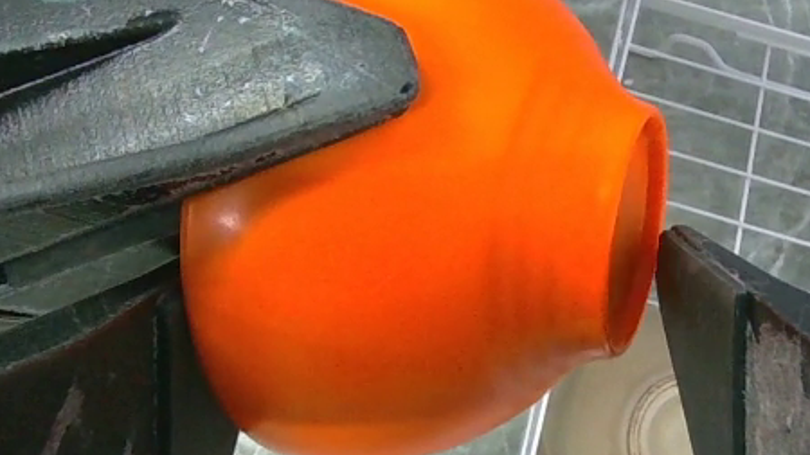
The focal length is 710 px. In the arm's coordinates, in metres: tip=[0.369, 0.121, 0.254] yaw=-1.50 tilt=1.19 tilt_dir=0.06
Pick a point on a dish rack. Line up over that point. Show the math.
Dish rack: pixel (773, 96)
Spot straight below the gripper: (477, 232)
Error right in the image ≈ 0.182 m
Error up in the image ≈ 0.137 m
Image right, in the arm's axes = (cos(yaw), sin(yaw)) = (cos(-1.50), sin(-1.50)) = (0.071, -0.997)
Image up, in the arm's axes = (-sin(yaw), cos(yaw)) = (0.997, 0.071)
Move = error right × image right + error up × image up = 0.182 × (0.071, -0.997) + 0.137 × (0.997, 0.071) = (0.150, -0.172) m
Target = tip + move = (0.369, 0.121) + (0.150, -0.172) = (0.519, -0.051) m
Distance to move = √(0.150² + (-0.172)²) = 0.228 m
Lined up before moving (within 0.02 m)? 0.228 ≥ 0.02, so no
